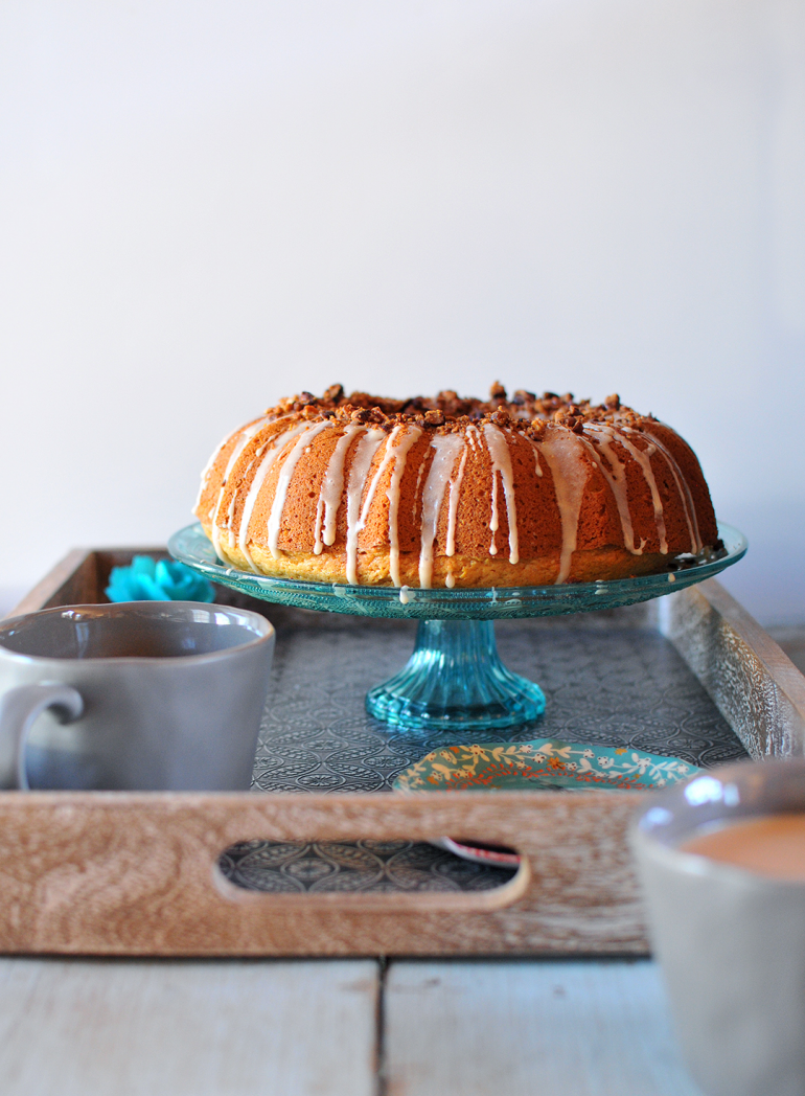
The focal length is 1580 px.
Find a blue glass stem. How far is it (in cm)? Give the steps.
Pixel: (456, 682)
Edge pixels: (368, 692), (534, 684)
Size in the image = sqrt((534 - 368)^2 + (692 - 684)^2) = 166 px
Real size: about 8.5 cm
Depth = focal length * real size / size in the image = 1580 * 8.5 / 166 = 80.9 cm
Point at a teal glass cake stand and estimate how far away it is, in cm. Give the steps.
Pixel: (457, 630)
Edge pixels: (167, 546), (737, 560)
Size in the image = sqrt((737 - 167)^2 + (560 - 546)^2) = 570 px
Real size: about 28.2 cm
Depth = focal length * real size / size in the image = 1580 * 28.2 / 570 = 78.2 cm
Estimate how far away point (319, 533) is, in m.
0.73
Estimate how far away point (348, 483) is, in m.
0.74
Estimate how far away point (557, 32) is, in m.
1.05
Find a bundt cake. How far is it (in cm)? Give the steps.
Pixel: (454, 489)
Edge pixels: (204, 489), (708, 495)
Size in the image = sqrt((708 - 204)^2 + (495 - 489)^2) = 504 px
Real size: about 23.6 cm
Depth = focal length * real size / size in the image = 1580 * 23.6 / 504 = 74.0 cm
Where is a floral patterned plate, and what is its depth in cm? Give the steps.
Pixel: (534, 776)
Edge pixels: (394, 790), (694, 766)
Size in the image = sqrt((694 - 394)^2 + (790 - 766)^2) = 301 px
Real size: about 13.1 cm
Depth = focal length * real size / size in the image = 1580 * 13.1 / 301 = 68.8 cm
